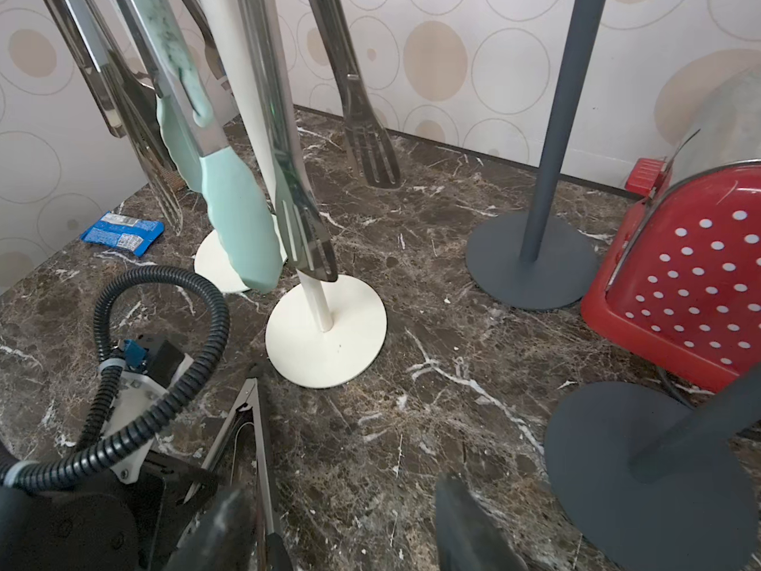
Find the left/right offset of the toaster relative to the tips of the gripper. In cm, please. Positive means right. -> 25.4
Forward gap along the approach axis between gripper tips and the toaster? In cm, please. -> 16.4
